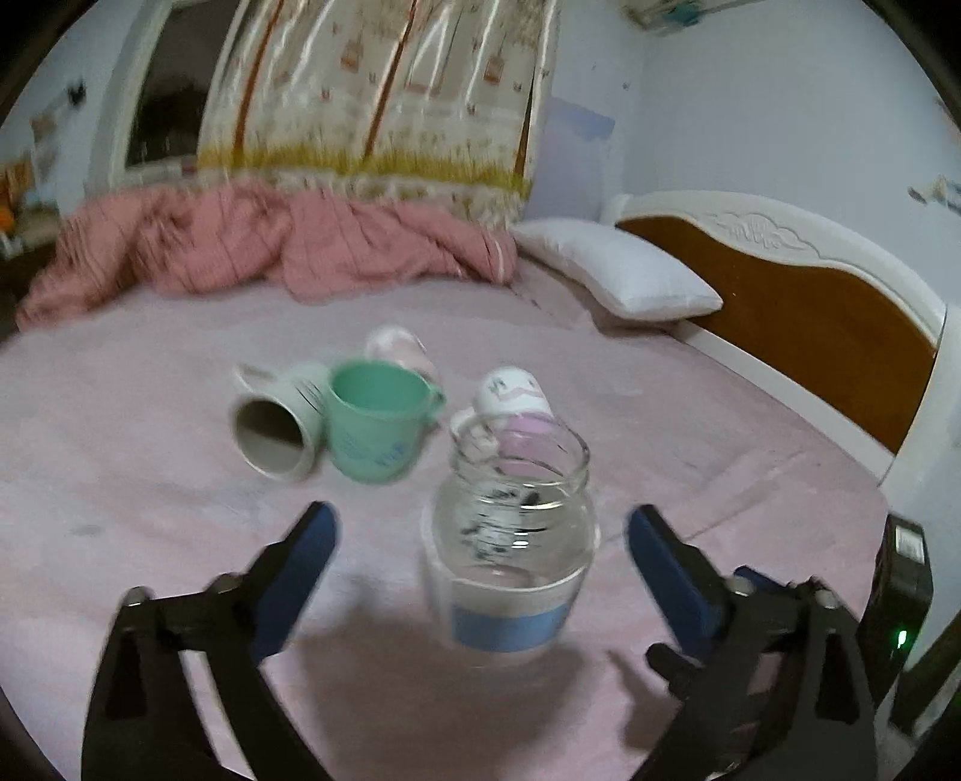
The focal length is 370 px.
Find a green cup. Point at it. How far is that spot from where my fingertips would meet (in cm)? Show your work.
Where the fingertips would meet: pixel (478, 498), depth ~ 13.1 cm
Green cup: pixel (378, 435), depth ~ 28.8 cm
Forward = object depth - fingertip depth = 28.8 - 13.1 = 15.7 cm
Right of the fingertips ~ -8.0 cm
Down from the fingertips ~ -0.8 cm
Total distance = sqrt(forward**2 + right**2 + down**2) = sqrt(15.7**2 + (-8.0)**2 + (-0.8)**2) = 17.6 cm
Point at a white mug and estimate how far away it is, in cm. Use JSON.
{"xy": [281, 424], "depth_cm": 33.9}
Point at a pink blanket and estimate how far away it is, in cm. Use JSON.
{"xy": [322, 245], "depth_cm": 84.1}
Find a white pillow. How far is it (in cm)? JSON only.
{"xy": [635, 280], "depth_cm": 77.2}
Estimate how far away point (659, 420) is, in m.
0.520
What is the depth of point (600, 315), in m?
0.891
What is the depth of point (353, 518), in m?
0.272
